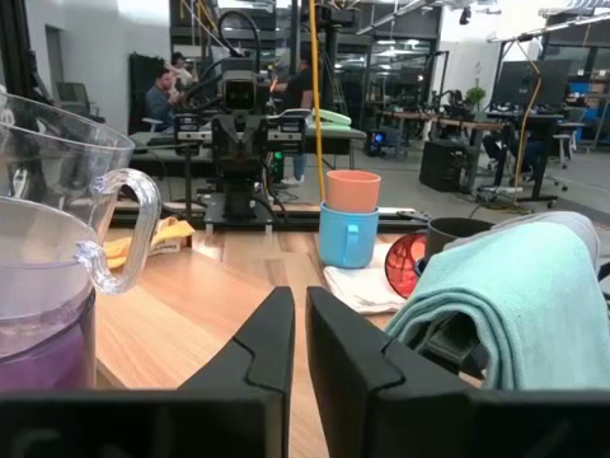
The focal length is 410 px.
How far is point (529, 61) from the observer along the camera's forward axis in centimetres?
510.4

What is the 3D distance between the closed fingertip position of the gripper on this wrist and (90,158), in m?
0.103

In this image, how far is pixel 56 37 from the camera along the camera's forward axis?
15.062 ft

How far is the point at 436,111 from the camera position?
18.436ft

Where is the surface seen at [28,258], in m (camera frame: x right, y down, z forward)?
(-0.107, 0.012, 0.149)

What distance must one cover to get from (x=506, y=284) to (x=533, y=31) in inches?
251.57

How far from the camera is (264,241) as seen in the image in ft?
2.260

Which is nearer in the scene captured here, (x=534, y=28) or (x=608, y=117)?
(x=534, y=28)

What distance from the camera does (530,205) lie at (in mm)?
5023

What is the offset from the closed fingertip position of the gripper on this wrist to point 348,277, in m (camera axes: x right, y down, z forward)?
(0.058, 0.047, 0.456)

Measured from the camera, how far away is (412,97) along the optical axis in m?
5.764

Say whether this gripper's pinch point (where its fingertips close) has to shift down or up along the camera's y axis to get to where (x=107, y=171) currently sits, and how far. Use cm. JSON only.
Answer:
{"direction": "up", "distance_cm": 4.3}

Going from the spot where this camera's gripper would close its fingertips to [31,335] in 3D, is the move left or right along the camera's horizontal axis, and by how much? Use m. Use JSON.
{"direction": "left", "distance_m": 0.111}

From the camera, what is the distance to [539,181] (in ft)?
16.639

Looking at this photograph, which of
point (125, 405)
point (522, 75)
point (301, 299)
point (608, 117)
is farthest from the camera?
point (608, 117)

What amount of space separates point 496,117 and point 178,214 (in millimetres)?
5186

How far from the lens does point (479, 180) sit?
218.13 inches

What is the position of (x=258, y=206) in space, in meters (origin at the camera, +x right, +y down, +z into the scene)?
(-0.093, -0.043, 0.807)

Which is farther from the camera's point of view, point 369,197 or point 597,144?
point 597,144

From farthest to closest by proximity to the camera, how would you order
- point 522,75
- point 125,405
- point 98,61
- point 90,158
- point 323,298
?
point 522,75, point 98,61, point 90,158, point 323,298, point 125,405

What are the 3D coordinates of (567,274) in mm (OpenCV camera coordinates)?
(111, 19, 186)

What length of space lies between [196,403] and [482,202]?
538.6 cm

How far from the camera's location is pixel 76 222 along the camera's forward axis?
156 millimetres

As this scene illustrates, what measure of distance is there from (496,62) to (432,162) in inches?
59.75

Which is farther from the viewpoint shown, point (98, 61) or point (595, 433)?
point (98, 61)

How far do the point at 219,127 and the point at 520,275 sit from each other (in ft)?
1.557

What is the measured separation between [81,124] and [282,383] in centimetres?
15.2
